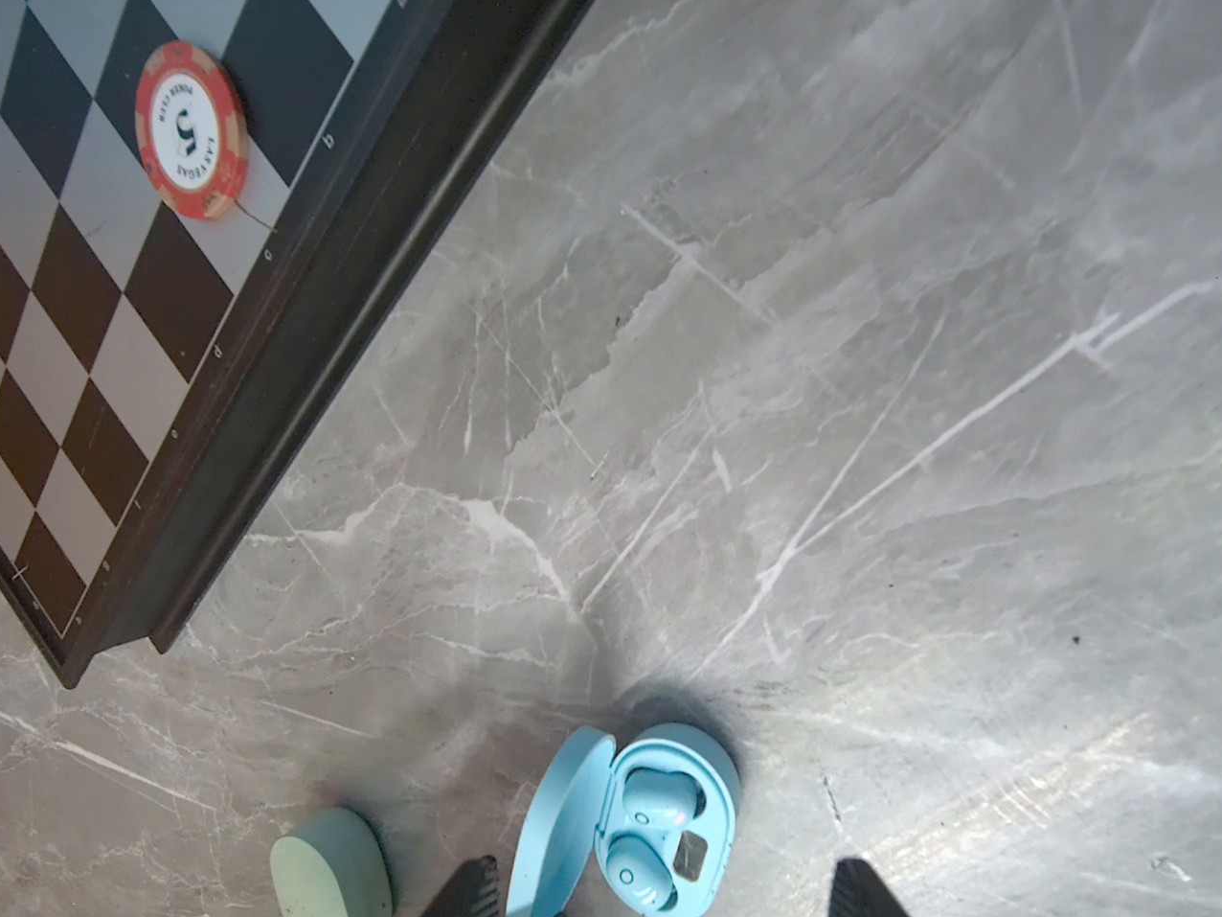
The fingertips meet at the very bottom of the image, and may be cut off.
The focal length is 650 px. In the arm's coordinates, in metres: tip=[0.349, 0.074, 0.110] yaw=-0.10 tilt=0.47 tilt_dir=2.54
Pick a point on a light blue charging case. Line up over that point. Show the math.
Light blue charging case: at (578, 819)
Going straight down, the gripper lands at: (797, 634)
Error right in the image: about -0.050 m
Error up in the image: about -0.044 m
Image right, in the arm's axes = (cos(yaw), sin(yaw)) = (cos(-0.10), sin(-0.10)) = (0.995, -0.100)
Image up, in the arm's axes = (-sin(yaw), cos(yaw)) = (0.100, 0.995)
Move = error right * image right + error up * image up = -0.050 * (0.995, -0.100) + (-0.044) * (0.100, 0.995) = (-0.054, -0.039) m
Goal = tip + move = (0.349, 0.074) + (-0.054, -0.039) = (0.295, 0.035) m
Length of the move = sqrt((-0.054)^2 + (-0.039)^2) = 0.067 m
Lined up before the move (within 0.02 m)? 0.067 >= 0.02, so no
